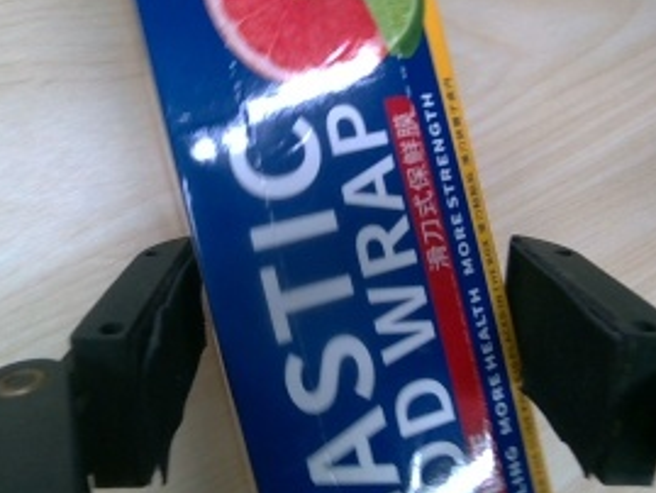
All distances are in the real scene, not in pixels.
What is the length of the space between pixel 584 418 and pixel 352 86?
6.1 cm

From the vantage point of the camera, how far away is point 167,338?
0.252 ft

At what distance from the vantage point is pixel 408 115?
87 mm

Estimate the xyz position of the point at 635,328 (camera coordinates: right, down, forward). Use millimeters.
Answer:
(40, 11, 72)

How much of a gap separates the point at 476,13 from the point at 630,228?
8.6 cm

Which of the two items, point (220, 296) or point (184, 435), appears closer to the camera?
point (220, 296)

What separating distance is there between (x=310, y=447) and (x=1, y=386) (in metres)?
0.04

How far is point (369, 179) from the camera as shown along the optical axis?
0.09 m

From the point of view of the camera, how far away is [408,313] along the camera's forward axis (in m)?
0.09

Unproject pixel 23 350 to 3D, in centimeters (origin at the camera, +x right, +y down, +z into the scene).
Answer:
(-6.8, 2.3, 11.4)

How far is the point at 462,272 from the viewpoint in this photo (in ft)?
0.29

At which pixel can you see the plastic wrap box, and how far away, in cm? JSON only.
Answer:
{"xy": [359, 303], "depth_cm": 8.4}

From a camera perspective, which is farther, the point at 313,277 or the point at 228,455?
the point at 228,455

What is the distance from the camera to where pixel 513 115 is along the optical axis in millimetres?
163

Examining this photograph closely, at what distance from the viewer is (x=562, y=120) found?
17.0 cm

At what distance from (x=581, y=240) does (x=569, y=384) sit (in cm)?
10.2

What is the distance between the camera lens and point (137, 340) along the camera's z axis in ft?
0.23
